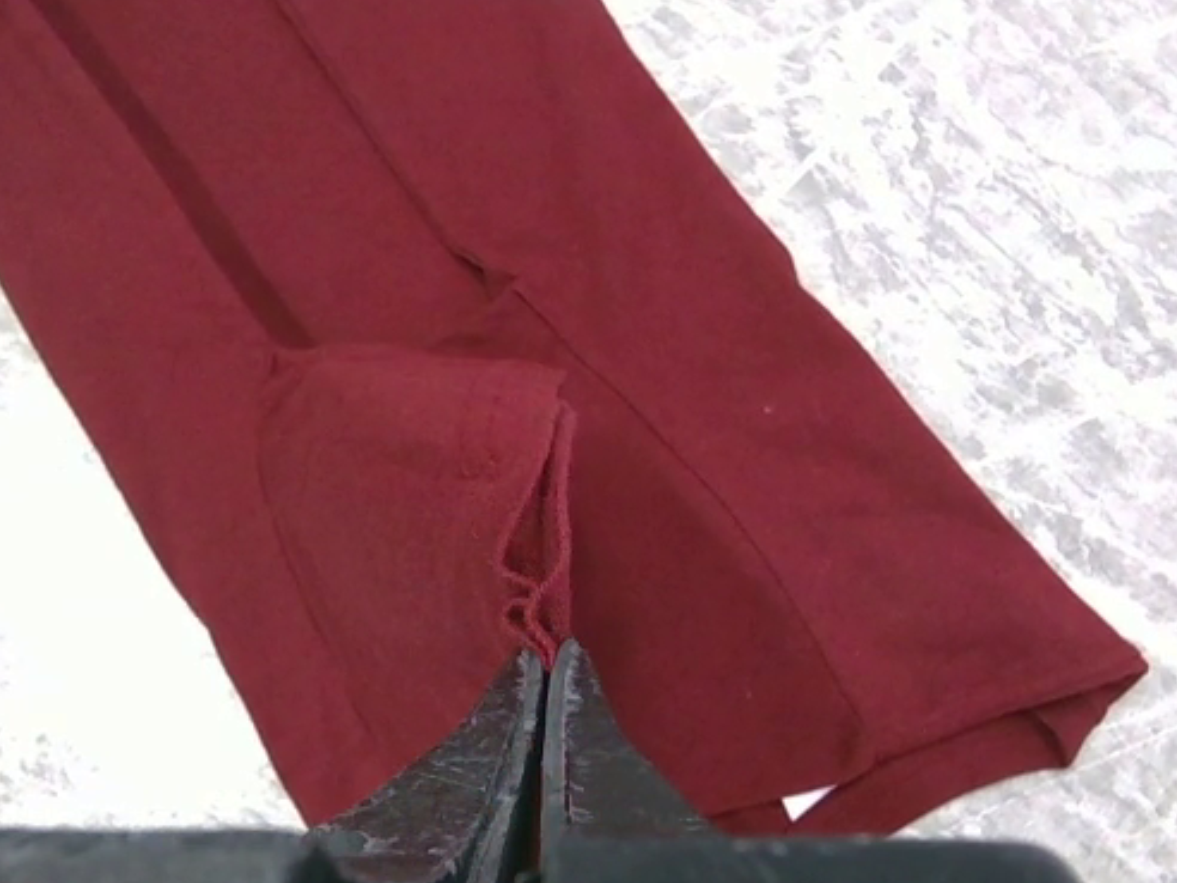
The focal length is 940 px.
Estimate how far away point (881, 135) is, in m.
0.394
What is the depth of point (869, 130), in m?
0.394
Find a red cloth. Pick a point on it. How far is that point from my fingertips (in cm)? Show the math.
Where the fingertips would meet: pixel (549, 671), depth ≈ 14.9 cm
Red cloth: pixel (364, 266), depth ≈ 36.4 cm
Ahead = object depth - fingertip depth = 36.4 - 14.9 = 21.5 cm
Right of the fingertips ≈ -8.0 cm
Down from the fingertips ≈ -13.0 cm
Straight-line distance = √(ahead² + right² + down²) = √(21.5² + (-8.0)² + (-13.0)²) = 26.4 cm
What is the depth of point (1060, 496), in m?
0.371
